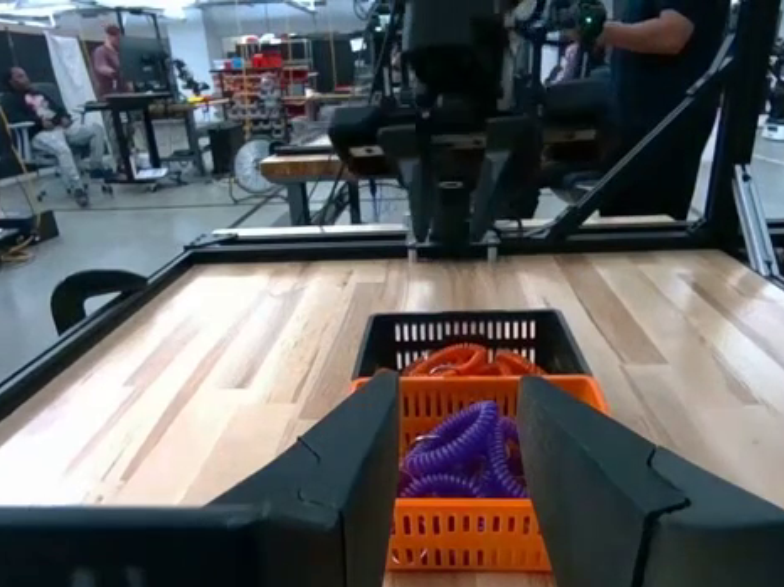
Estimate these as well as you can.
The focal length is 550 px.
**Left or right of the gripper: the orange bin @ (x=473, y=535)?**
right

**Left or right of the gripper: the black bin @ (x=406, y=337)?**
left

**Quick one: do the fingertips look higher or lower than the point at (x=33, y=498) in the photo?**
higher

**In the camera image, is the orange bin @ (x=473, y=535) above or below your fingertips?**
below

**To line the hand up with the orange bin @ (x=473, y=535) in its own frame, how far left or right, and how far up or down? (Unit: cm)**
right 1.6 centimeters and down 14.2 centimeters

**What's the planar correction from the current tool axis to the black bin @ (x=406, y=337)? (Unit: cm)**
left 2.3 centimeters and down 12.6 centimeters

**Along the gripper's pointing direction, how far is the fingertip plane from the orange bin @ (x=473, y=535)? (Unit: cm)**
approximately 11.7 centimeters

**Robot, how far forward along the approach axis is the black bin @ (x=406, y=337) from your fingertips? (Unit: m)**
approximately 0.331 meters

